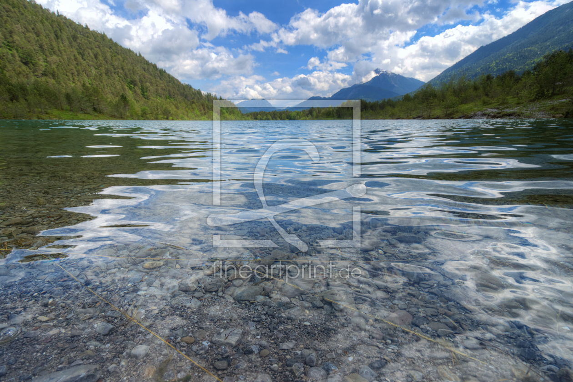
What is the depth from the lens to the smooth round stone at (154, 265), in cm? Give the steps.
Edge pixels: (142, 266), (163, 263)
Real span across the line of sight ≈ 7.2 cm
Apparent span = √((163 - 142)² + (266 - 263)²) = 21 px
Focal length ≈ 300 px
Distance from the camera = focal length × real span / apparent span = 300 × 7.2 / 21 = 102.9 cm
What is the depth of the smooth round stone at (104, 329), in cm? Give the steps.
Edge pixels: (98, 324), (112, 331)
Real span across the line of sight ≈ 3.7 cm
Apparent span = √((112 - 98)² + (331 - 324)²) = 16 px
Distance from the camera = focal length × real span / apparent span = 300 × 3.7 / 16 = 69.4 cm
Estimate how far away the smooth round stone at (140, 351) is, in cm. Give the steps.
Edge pixels: (130, 351), (148, 351)
Real span across the line of sight ≈ 3.7 cm
Apparent span = 148 - 130 = 18 px
Distance from the camera = focal length × real span / apparent span = 300 × 3.7 / 18 = 61.7 cm
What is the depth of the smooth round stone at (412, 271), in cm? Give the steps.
Edge pixels: (390, 264), (433, 273)
Real span across the line of sight ≈ 14.1 cm
Apparent span = √((433 - 390)² + (273 - 264)²) = 44 px
Distance from the camera = focal length × real span / apparent span = 300 × 14.1 / 44 = 96.1 cm
